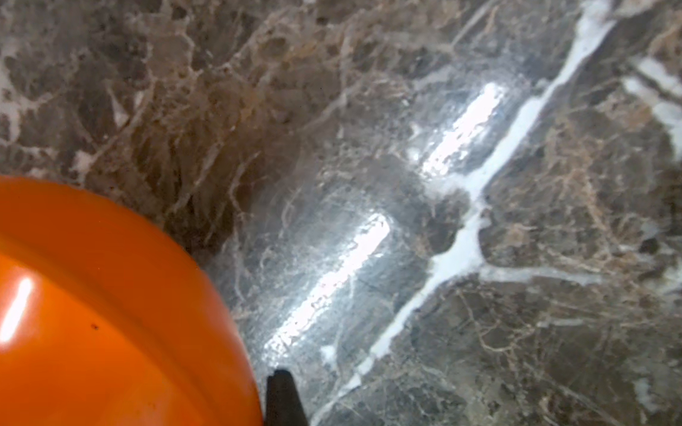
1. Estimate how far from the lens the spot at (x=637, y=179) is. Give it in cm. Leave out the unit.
13.6
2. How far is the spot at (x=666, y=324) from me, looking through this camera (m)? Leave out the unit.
0.159
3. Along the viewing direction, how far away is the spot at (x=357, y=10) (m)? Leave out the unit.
0.109
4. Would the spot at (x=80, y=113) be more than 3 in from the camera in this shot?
yes
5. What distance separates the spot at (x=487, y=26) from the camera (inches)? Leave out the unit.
4.5
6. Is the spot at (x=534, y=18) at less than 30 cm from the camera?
yes
